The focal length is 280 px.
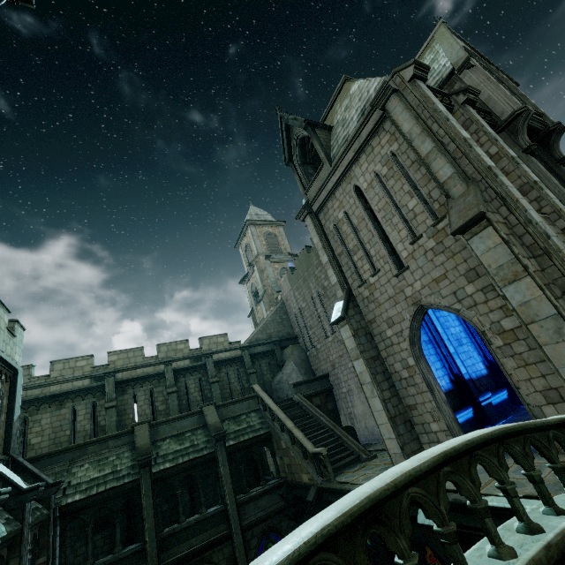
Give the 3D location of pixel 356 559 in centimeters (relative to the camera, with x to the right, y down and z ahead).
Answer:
(71, 266, 271)

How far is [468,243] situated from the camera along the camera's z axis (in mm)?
7906

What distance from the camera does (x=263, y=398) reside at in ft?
55.3

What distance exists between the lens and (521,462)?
4.18m

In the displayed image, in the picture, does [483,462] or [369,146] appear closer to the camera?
[483,462]

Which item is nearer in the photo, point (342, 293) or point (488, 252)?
point (488, 252)

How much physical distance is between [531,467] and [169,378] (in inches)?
762

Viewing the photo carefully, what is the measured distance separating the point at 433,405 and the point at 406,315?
335cm

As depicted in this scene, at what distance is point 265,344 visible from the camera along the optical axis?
925 inches

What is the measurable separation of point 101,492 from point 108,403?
5.78m

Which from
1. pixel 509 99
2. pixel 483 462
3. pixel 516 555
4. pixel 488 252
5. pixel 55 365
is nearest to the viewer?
pixel 516 555

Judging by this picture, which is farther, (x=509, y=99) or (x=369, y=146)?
(x=509, y=99)

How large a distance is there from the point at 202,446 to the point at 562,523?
14649mm

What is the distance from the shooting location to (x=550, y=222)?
365 inches

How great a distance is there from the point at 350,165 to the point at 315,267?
9.88 meters

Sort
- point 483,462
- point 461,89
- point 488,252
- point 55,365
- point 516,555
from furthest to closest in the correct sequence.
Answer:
point 55,365 > point 461,89 > point 488,252 > point 483,462 > point 516,555

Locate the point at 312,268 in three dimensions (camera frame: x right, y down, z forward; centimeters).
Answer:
(234, -108, 2238)

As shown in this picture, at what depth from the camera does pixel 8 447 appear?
37.0 feet

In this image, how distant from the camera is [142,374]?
61.8 feet

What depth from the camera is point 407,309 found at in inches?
434

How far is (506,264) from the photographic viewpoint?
282 inches

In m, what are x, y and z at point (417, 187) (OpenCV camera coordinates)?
(5.05, -3.56, 10.59)

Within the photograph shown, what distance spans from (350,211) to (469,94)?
646cm
